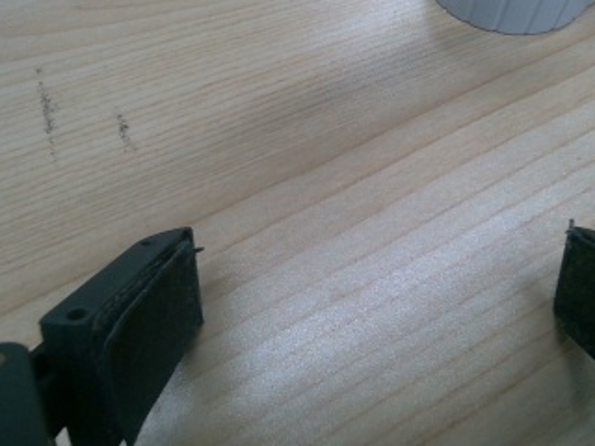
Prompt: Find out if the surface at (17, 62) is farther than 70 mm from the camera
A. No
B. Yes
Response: B

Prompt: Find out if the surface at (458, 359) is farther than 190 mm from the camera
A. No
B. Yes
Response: A

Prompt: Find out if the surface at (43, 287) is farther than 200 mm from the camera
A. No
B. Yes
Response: A

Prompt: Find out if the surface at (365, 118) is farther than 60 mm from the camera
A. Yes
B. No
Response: A

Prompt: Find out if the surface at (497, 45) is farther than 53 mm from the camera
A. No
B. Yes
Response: B

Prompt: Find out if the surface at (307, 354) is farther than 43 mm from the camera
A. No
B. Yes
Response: B

